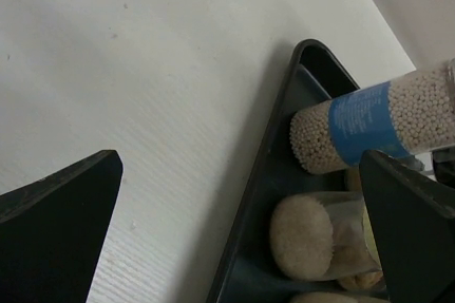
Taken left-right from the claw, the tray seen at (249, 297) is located 0.003 m right.
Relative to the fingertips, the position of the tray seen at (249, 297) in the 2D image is lower.
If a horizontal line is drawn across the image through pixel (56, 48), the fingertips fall below it.
